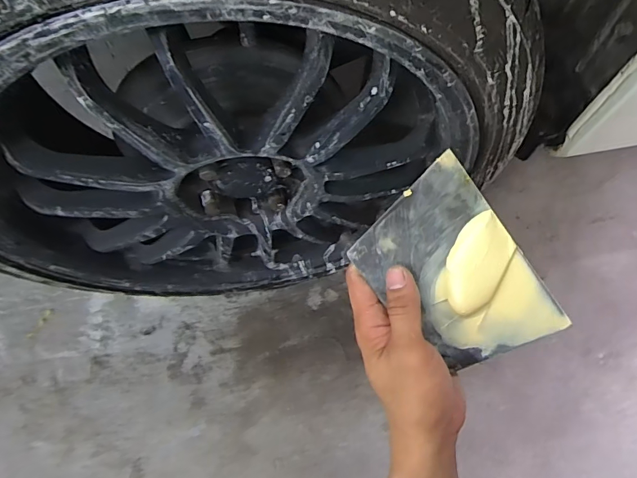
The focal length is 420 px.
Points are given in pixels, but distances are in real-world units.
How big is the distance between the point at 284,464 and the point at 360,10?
1.972ft

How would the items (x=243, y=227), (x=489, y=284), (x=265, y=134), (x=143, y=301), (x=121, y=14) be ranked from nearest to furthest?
(x=121, y=14)
(x=489, y=284)
(x=265, y=134)
(x=243, y=227)
(x=143, y=301)

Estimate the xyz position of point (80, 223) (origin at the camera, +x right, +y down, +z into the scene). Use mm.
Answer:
(-262, -17, 491)

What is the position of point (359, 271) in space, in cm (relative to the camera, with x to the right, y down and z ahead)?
(2.9, 2.3, 29.8)

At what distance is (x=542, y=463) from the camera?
60.6 cm

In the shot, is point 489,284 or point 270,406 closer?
point 489,284

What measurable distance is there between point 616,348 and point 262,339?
0.578 m

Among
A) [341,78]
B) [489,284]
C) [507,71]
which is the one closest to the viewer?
[489,284]

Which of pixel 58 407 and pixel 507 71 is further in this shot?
pixel 58 407

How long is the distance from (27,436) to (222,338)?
30.4cm

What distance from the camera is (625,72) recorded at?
0.354m

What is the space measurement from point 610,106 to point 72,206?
51.6 cm

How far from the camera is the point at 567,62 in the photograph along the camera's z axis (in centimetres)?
49.6

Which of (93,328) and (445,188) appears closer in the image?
(445,188)

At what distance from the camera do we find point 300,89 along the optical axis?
12.23 inches

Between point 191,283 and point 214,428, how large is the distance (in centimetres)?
22.2

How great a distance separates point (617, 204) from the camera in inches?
30.07

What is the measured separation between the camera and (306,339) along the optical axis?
0.692 meters

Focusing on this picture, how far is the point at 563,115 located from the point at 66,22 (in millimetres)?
518

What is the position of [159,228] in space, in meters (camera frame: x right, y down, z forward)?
(-0.165, -0.011, 0.458)

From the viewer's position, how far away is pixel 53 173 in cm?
34.9

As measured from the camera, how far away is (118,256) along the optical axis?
556 millimetres

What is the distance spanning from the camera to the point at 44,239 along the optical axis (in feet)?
1.520
